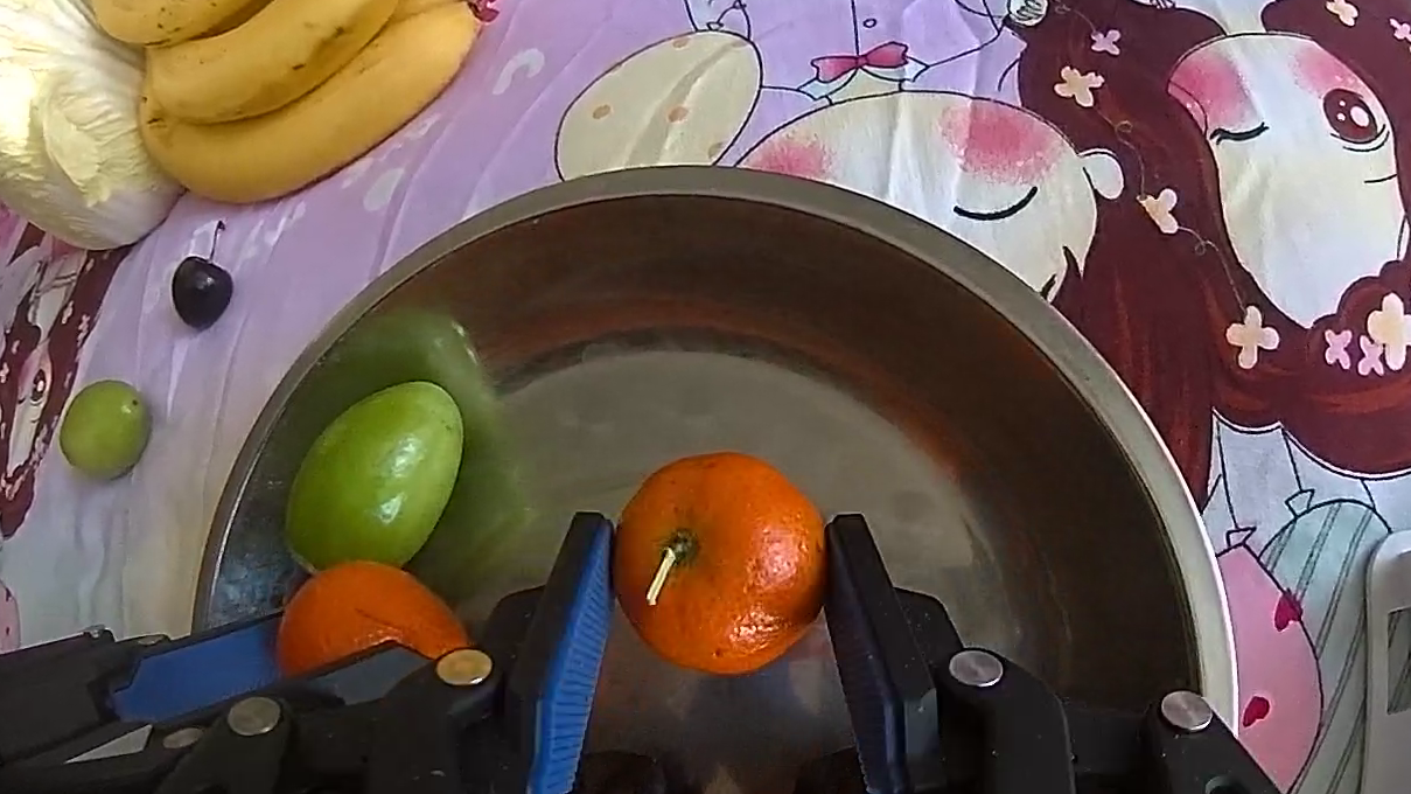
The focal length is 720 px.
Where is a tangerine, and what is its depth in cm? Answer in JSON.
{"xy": [719, 550], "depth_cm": 10.7}
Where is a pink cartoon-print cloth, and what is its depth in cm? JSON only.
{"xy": [1095, 13], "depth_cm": 16.9}
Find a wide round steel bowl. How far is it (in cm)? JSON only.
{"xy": [641, 318], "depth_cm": 17.0}
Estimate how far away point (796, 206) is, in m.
0.140
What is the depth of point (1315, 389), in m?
0.116
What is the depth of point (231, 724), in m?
0.062
